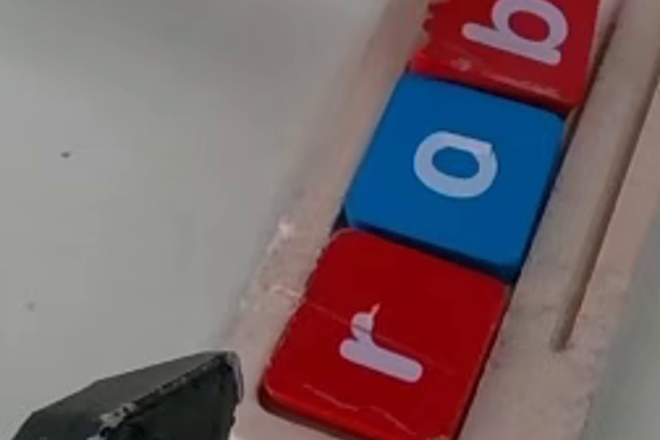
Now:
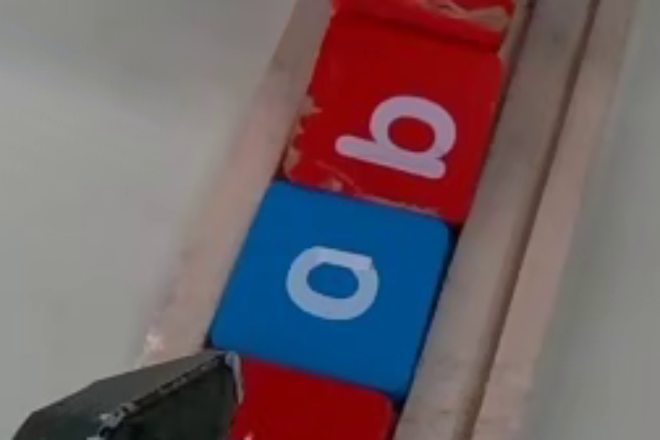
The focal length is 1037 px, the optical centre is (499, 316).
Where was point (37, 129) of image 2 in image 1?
[176, 27]
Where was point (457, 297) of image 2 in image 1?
[564, 200]
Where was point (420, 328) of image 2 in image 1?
[531, 223]
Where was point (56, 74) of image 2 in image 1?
out of view
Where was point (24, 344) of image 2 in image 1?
[159, 219]
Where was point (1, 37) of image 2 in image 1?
out of view
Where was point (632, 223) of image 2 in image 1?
out of view
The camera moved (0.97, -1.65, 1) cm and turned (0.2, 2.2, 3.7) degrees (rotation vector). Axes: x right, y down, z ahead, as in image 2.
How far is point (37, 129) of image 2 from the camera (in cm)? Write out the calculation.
In image 1: (176, 27)
Lens distortion: small
Without the rotation = (176, 27) rotated by (-0.2, -2.2, -3.7) degrees = (114, 50)
Parallax in y = 50 − 129 = -79 px
Pixels from centre = 50 − 316 = -266 px
Depth = (focal length × move down − pixels from centre × move ahead) / parallax = (1037 × (-1.65) − (-266) × 1) / (-79) = (-1711.05 − (-266)) / (-79) = -1445.05 / (-79) = 18.3 cm
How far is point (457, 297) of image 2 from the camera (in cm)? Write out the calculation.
In image 1: (564, 200)
Lens distortion: small
Without the rotation = (564, 200) rotated by (-0.2, -2.2, -3.7) degrees = (517, 201)
Parallax in y = 201 − 297 = -96 px
Pixels from centre = 201 − 316 = -115 px
Depth = (focal length × move down − pixels from centre × move ahead) / parallax = (1037 × (-1.65) − (-115) × 1) / (-96) = (-1711.05 − (-115)) / (-96) = -1596.05 / (-96) = 16.6 cm
